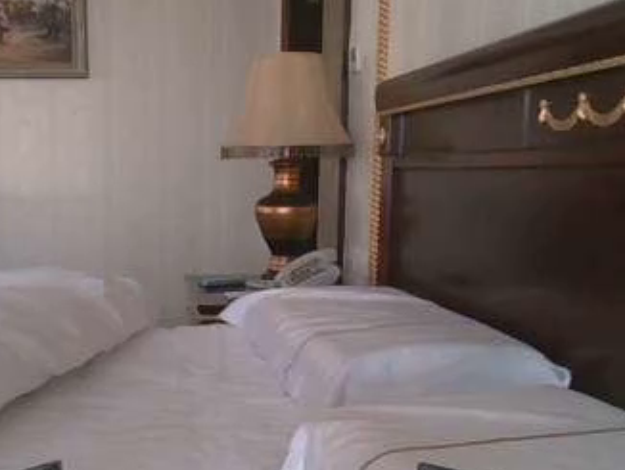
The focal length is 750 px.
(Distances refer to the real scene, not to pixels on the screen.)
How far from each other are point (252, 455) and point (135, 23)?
9.774 feet

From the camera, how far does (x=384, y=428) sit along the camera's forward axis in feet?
2.757

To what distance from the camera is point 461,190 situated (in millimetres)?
1621

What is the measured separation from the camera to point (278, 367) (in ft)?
4.648

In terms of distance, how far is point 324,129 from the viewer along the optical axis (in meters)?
2.384

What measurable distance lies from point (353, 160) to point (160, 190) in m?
1.433

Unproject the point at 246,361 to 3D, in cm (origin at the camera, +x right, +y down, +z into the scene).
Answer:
(-13.6, 26.0, 152.3)

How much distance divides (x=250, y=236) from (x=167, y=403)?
256.1cm

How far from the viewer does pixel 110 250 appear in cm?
364.2

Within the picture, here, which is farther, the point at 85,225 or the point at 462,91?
the point at 85,225

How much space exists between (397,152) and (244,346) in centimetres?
66.5

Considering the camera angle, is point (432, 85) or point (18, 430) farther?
point (432, 85)

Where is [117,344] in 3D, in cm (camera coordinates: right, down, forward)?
(-40.5, 22.8, 152.2)

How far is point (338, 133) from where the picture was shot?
2419mm

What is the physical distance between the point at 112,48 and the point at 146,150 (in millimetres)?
502

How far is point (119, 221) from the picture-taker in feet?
11.950

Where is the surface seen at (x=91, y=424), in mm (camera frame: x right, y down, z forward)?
(-344, 296, 1120)

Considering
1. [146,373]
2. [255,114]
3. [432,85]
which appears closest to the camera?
[146,373]

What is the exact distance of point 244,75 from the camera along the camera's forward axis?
3721mm

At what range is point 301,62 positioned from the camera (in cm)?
242.0

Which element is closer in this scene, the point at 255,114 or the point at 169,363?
the point at 169,363

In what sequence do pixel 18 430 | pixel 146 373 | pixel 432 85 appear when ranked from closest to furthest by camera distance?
1. pixel 18 430
2. pixel 146 373
3. pixel 432 85

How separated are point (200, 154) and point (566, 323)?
269.6 cm
